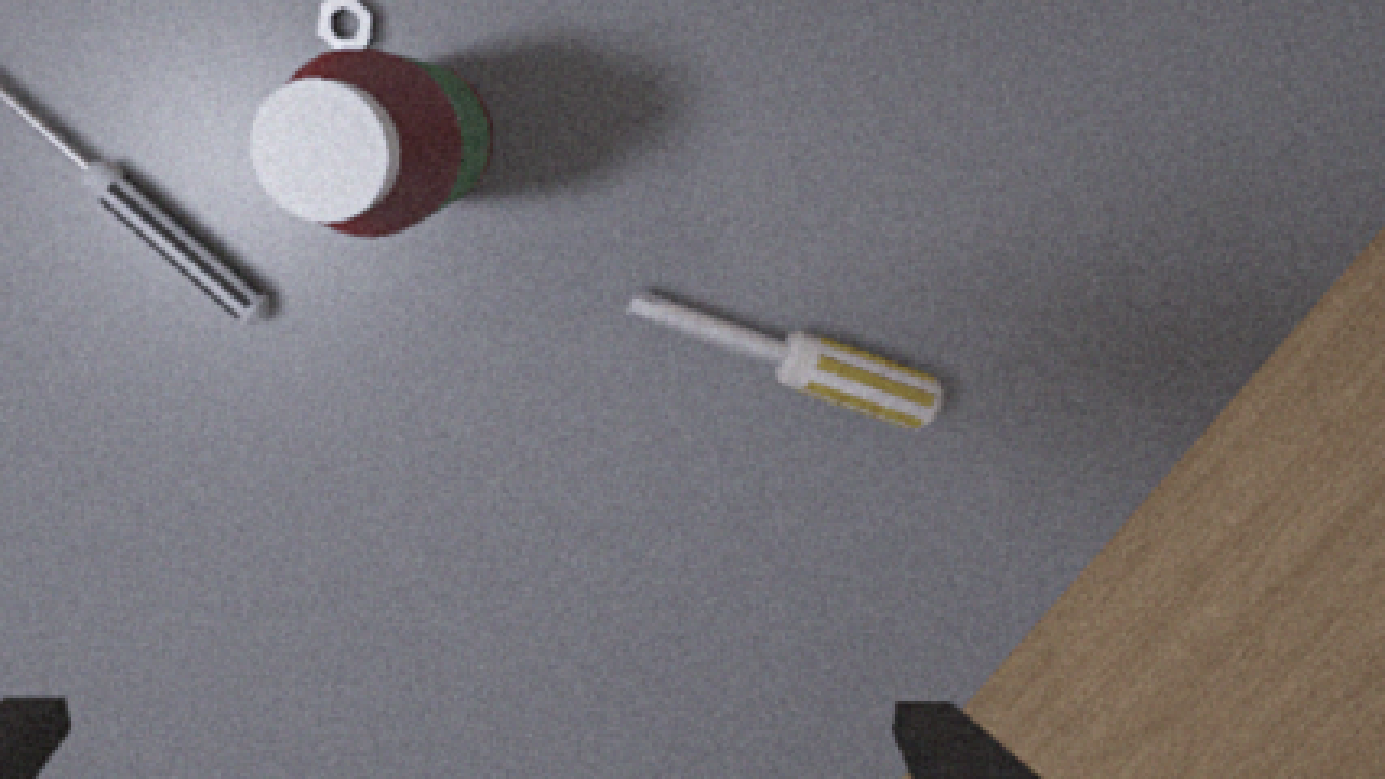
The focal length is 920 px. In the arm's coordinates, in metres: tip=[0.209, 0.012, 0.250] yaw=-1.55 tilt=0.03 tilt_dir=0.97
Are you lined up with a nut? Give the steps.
Nut: pixel (332, 21)
Where the gripper would land: (564, 318)
Error right in the image ≈ -0.078 m
Error up in the image ≈ 0.101 m
Image right, in the arm's axes = (cos(yaw), sin(yaw)) = (cos(-1.55), sin(-1.55)) = (0.021, -1.000)
Image up, in the arm's axes = (-sin(yaw), cos(yaw)) = (1.000, 0.021)
Move = error right × image right + error up × image up = -0.078 × (0.021, -1.000) + 0.101 × (1.000, 0.021) = (0.099, 0.080) m
Target = tip + move = (0.209, 0.012) + (0.099, 0.080) = (0.308, 0.092) m
Distance to move = √(0.099² + 0.080²) = 0.127 m
Lined up (within 0.02 m)? 0.127 ≥ 0.02, so no
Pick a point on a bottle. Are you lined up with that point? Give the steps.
Bottle: pixel (358, 150)
Where the gripper would land: (564, 318)
Error right in the image ≈ -0.041 m
Error up in the image ≈ 0.065 m
Image right, in the arm's axes = (cos(yaw), sin(yaw)) = (cos(-1.55), sin(-1.55)) = (0.021, -1.000)
Image up, in the arm's axes = (-sin(yaw), cos(yaw)) = (1.000, 0.021)
Move = error right × image right + error up × image up = -0.041 × (0.021, -1.000) + 0.065 × (1.000, 0.021) = (0.064, 0.042) m
Target = tip + move = (0.209, 0.012) + (0.064, 0.042) = (0.273, 0.054) m
Distance to move = √(0.064² + 0.042²) = 0.077 m
Lined up (within 0.02 m)? 0.077 ≥ 0.02, so no
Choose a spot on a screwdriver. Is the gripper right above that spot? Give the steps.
Screwdriver: pixel (812, 365)
Where the gripper would land: (564, 318)
Error right in the image ≈ 0.089 m
Error up in the image ≈ -0.011 m
Image right, in the arm's axes = (cos(yaw), sin(yaw)) = (cos(-1.55), sin(-1.55)) = (0.021, -1.000)
Image up, in the arm's axes = (-sin(yaw), cos(yaw)) = (1.000, 0.021)
Move = error right × image right + error up × image up = 0.089 × (0.021, -1.000) + (-0.011) × (1.000, 0.021) = (-0.009, -0.089) m
Target = tip + move = (0.209, 0.012) + (-0.009, -0.089) = (0.200, -0.077) m
Distance to move = √((-0.009)² + (-0.089)²) = 0.089 m
Lined up (within 0.02 m)? 0.089 ≥ 0.02, so no
